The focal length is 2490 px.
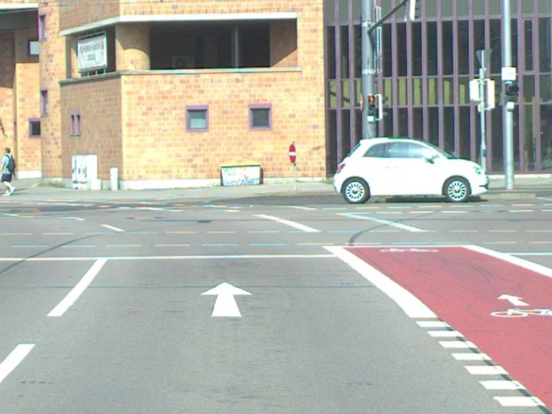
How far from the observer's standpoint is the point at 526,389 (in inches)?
611

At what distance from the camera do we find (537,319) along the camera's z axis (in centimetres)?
2122

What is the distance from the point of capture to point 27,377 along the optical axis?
16117 millimetres

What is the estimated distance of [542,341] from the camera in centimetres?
1888

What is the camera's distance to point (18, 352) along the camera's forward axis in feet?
58.7

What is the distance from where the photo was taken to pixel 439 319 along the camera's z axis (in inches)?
838

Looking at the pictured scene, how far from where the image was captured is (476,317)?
70.5 feet
